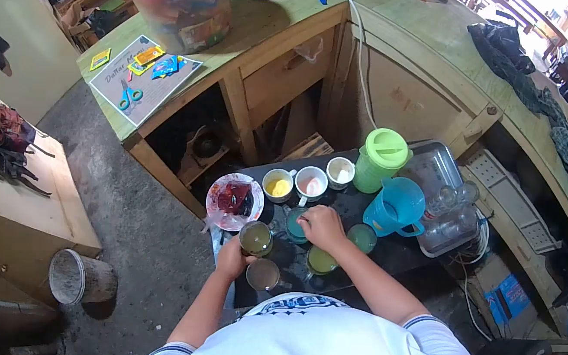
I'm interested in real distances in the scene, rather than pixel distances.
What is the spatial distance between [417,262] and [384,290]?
1.083 ft

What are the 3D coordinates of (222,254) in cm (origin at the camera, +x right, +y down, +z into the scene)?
(-14.6, 18.5, 60.9)

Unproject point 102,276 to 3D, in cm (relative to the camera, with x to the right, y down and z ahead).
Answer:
(-107.7, 56.8, 124.0)

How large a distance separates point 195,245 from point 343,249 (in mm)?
1176

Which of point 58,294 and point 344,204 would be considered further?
point 58,294

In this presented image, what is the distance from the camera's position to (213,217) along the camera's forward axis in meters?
0.692

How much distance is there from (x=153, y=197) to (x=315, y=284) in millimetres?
1340

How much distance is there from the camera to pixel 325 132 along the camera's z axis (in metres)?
1.349

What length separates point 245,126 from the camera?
2.818ft

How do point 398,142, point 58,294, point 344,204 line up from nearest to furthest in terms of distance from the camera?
point 398,142 → point 344,204 → point 58,294

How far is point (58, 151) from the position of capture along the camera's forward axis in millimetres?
1762

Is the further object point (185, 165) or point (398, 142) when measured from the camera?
point (185, 165)

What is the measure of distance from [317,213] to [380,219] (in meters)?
0.190

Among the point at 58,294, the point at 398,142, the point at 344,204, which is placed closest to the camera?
the point at 398,142

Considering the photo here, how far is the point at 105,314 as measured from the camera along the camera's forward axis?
4.355 ft

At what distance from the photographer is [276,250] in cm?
72.6

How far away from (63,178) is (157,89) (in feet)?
5.733

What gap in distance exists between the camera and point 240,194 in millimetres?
722

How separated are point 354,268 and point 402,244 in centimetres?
30.0

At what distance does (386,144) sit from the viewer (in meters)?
0.605

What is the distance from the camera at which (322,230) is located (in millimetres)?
532

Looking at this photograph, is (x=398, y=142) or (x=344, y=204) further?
(x=344, y=204)

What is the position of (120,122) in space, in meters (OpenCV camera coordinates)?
(-0.373, -0.134, 0.522)
